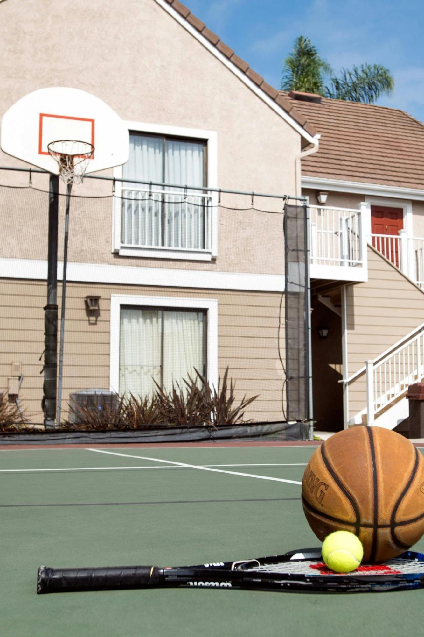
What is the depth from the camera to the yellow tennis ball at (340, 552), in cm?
287.5
